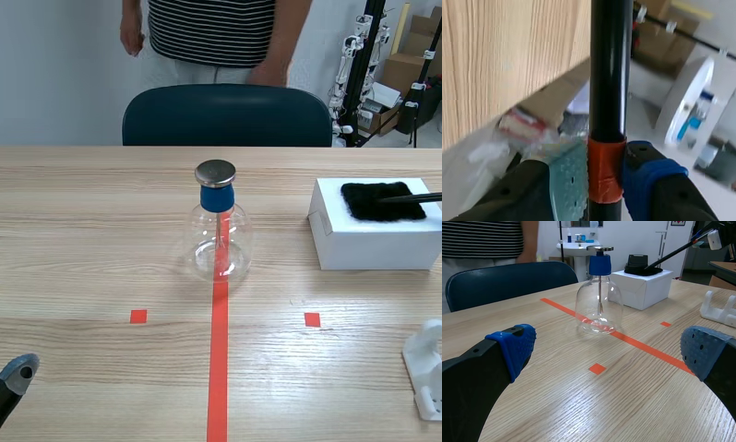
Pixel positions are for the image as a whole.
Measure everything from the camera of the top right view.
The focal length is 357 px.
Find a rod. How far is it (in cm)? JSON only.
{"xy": [611, 43], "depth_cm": 10.2}
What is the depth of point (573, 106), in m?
1.87
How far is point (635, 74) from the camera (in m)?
2.10
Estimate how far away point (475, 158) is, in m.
1.71
